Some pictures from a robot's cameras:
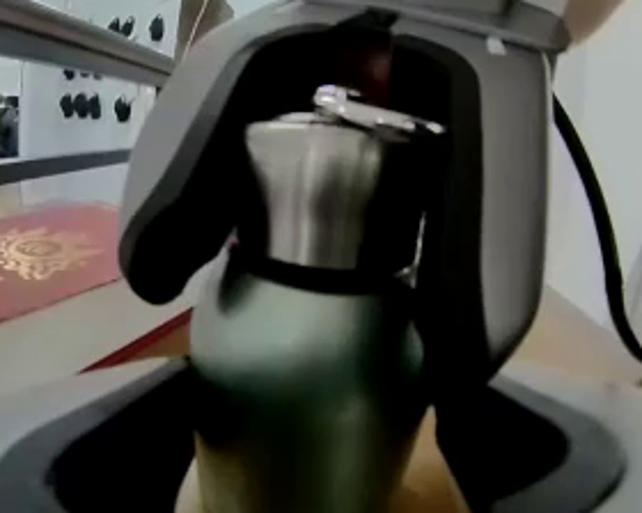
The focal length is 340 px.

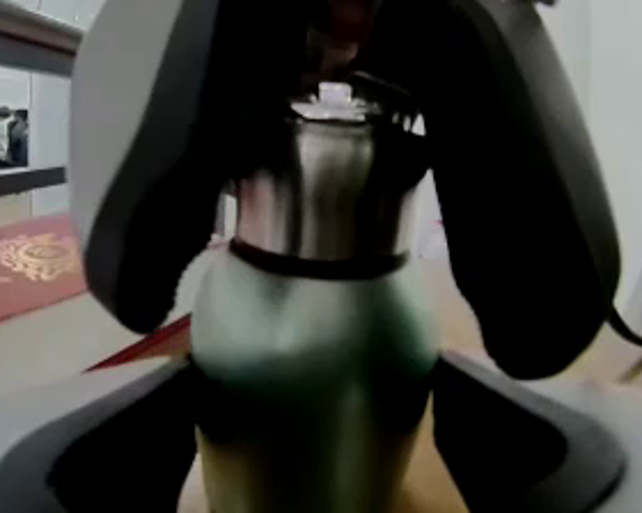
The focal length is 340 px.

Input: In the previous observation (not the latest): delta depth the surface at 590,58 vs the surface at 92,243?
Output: ~0.623 meters
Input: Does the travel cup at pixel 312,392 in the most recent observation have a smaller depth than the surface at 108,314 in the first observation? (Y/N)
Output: Y
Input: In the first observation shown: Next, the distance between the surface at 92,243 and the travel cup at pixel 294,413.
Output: ~0.191 meters
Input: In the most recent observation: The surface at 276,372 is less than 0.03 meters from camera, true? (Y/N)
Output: N
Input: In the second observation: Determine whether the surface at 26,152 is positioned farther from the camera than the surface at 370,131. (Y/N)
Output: Y
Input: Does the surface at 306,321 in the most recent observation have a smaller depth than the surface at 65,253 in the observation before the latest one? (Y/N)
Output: Y
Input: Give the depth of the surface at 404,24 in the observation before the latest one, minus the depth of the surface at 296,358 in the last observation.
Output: 0.021 meters
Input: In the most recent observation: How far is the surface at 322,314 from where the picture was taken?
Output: ~0.070 meters
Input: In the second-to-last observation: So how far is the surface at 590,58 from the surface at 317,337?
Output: ~1.304 meters
